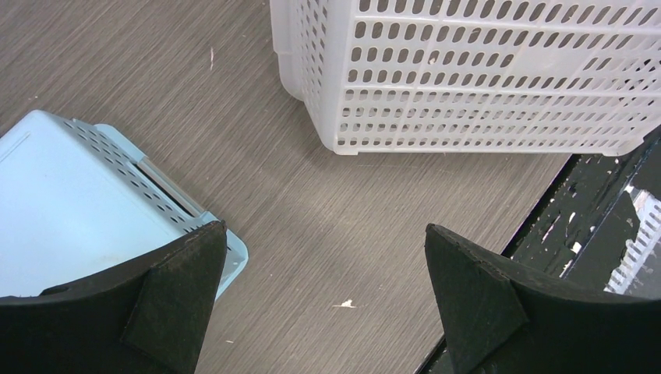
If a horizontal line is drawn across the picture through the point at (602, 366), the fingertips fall above it.
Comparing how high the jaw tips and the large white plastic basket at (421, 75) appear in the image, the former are lower.
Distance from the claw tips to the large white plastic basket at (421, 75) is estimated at 13.4 cm.
